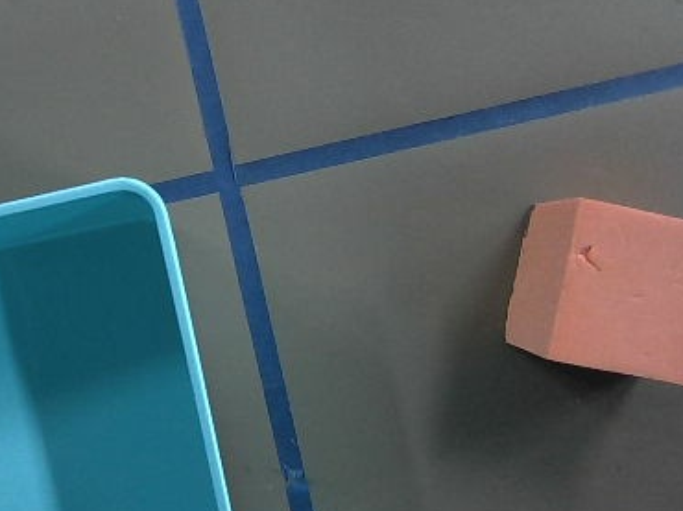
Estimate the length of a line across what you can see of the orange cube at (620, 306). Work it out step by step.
True size ≈ 5.9 cm
Edge pixels: (607, 370), (641, 212)
Size in the image = √((641 − 607)² + (370 − 212)²) = 162 px
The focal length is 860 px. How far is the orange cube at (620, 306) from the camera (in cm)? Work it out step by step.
Distance from the camera = focal length × true size ÷ size in the image = 860 × 5.9 ÷ 162 = 31.3 cm
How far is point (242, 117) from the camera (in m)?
0.373
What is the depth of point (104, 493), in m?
0.377
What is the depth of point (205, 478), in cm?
37.5
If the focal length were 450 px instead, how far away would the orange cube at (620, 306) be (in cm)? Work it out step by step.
Distance from the camera = focal length × true size ÷ size in the image = 450 × 5.9 ÷ 162 = 16.4 cm
